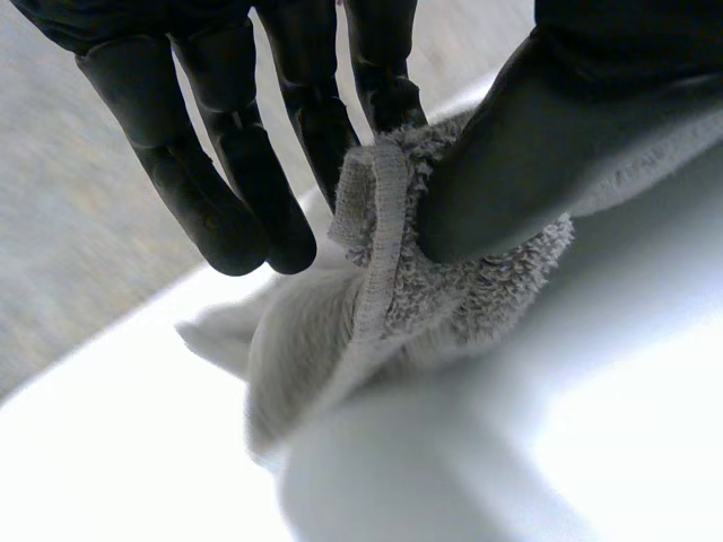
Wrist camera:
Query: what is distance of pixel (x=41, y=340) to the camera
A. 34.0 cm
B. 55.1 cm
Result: B
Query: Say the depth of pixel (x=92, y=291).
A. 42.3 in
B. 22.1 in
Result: B
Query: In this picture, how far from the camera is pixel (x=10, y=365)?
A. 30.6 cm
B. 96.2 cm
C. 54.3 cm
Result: C
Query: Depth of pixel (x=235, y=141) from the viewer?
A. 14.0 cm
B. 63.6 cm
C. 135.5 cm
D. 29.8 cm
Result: A
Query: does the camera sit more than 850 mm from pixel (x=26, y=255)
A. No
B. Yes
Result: A
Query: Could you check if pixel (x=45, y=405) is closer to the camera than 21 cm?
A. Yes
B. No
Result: B
